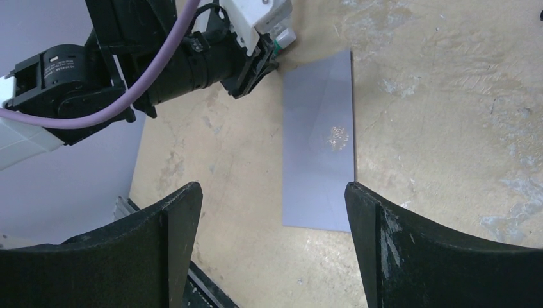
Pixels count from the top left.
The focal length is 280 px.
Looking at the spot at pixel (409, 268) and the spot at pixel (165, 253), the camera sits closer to the spot at pixel (409, 268).
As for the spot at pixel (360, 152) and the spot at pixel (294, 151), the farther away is the spot at pixel (294, 151).
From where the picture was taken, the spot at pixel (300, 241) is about 363 millimeters away.
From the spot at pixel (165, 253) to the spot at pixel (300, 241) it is 285 millimeters.
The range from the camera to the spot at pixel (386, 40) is 314 millimeters.
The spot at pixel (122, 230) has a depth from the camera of 80 millimeters.
